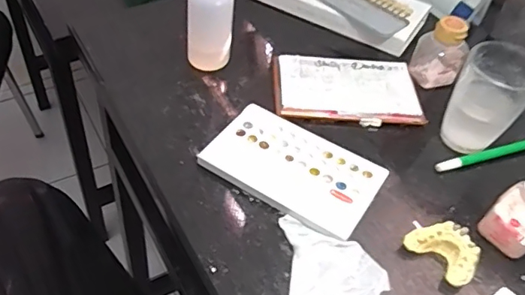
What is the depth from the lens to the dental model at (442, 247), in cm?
41.1
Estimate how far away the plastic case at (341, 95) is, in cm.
54.2
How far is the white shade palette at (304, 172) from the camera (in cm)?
47.1
